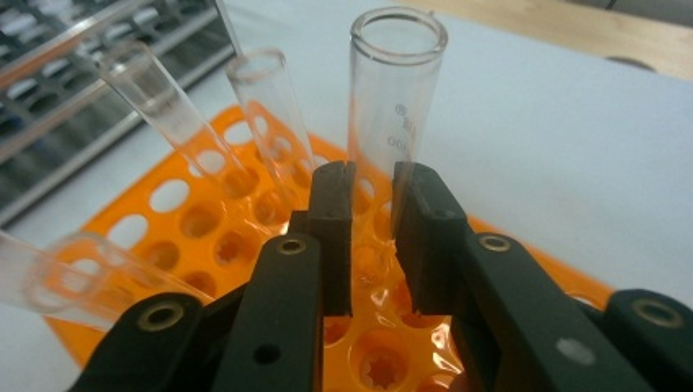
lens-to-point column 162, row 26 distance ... 9.4 inches
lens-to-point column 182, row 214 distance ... 5.9 inches
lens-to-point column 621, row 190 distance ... 7.4 inches
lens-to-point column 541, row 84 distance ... 9.4 inches
